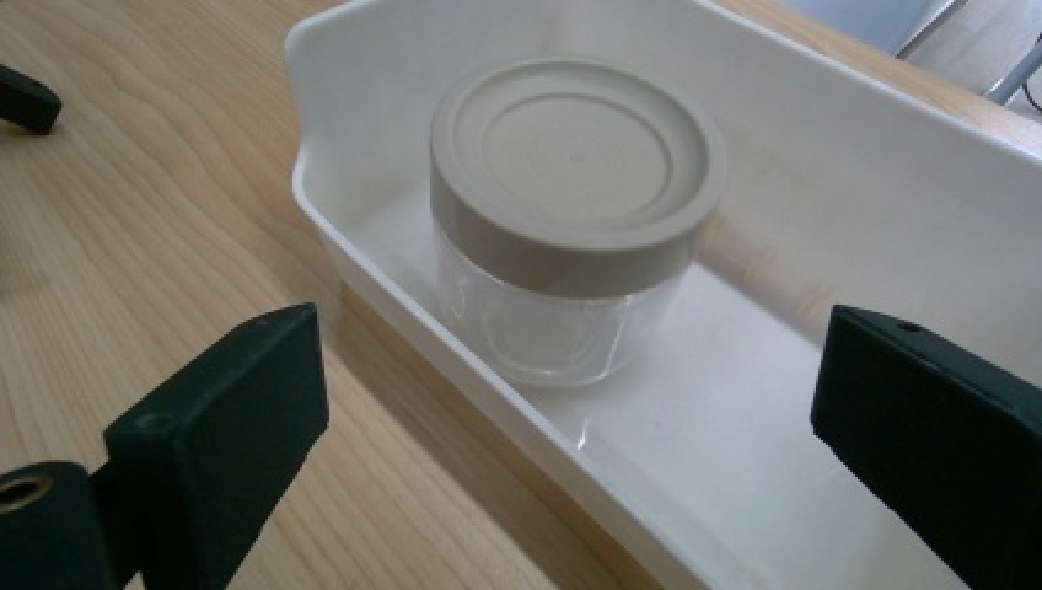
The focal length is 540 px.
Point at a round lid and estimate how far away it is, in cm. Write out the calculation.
Location: (581, 165)
Endpoints: (433, 177), (723, 177)
Apparent size = 723 - 433 = 290 px
True size ≈ 7.3 cm
Distance = focal length · true size / apparent size = 540 · 7.3 / 290 = 13.6 cm
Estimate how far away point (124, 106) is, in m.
0.272
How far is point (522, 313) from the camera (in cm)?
14.9
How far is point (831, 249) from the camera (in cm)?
19.9
